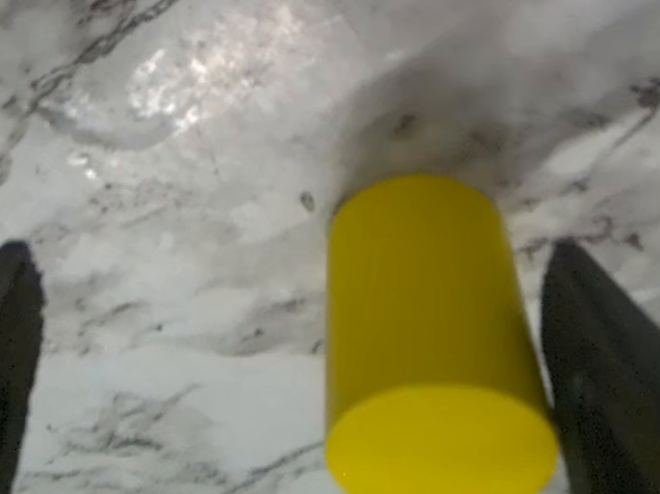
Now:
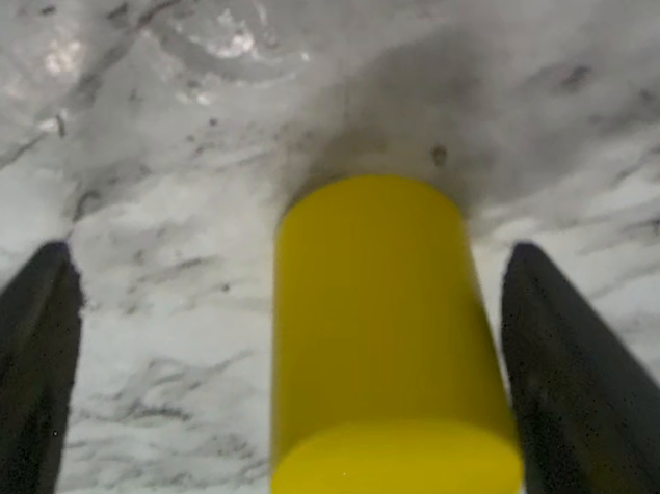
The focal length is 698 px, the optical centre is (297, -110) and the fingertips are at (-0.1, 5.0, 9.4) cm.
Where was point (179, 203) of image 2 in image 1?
[100, 256]
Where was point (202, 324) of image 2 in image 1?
[149, 361]
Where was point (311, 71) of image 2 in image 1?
[177, 137]
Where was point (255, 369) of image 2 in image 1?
[206, 400]
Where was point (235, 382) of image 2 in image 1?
[191, 413]
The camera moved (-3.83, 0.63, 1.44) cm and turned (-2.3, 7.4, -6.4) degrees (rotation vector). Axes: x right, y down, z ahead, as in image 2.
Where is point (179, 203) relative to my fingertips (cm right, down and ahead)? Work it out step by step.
Match in image 1: (100, 256)
Lens distortion: small
With the camera's turn undone = (100, 256) rotated by (2.3, -7.4, 6.4) degrees = (-37, 208)
Shift in x = -37 - 179 = -216 px
Pixels from centre = -37 - 297 = -334 px
Depth = (focal length * move right - pixels from centre * move ahead) / shift = (698 * (-3.83) - (-334) * 1.44) / (-216) = (-2673.34 - (-480.96)) / (-216) = -2192.38 / (-216) = 10.1 cm
Right of the camera ≈ -1.7 cm
Down from the camera ≈ 4.3 cm
From the fingertips = (right, down, depth) - fingertips = (-1.7, 4.3, 10.1) - (-0.1, 5.0, 9.4) = (-1.6, -0.7, 0.7) cm
Between the fingers? maybe
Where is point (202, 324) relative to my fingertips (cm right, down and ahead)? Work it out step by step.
Match in image 1: (149, 361)
Lens distortion: small
With the camera's turn undone = (149, 361) rotated by (2.3, -7.4, 6.4) degrees = (5, 315)
Shift in x = 5 - 202 = -197 px
Pixels from centre = 5 - 297 = -292 px
Depth = (focal length * move right - pixels from centre * move ahead) / shift = (698 * (-3.83) - (-292) * 1.44) / (-197) = (-2673.34 - (-420.48)) / (-197) = -2252.86 / (-197) = 11.4 cm
Right of the camera ≈ -1.5 cm
Down from the camera ≈ 6.7 cm
From the fingertips = (right, down, depth) - fingertips = (-1.5, 6.7, 11.4) - (-0.1, 5.0, 9.4) = (-1.4, 1.7, 2.0) cm
Between the fingers? no
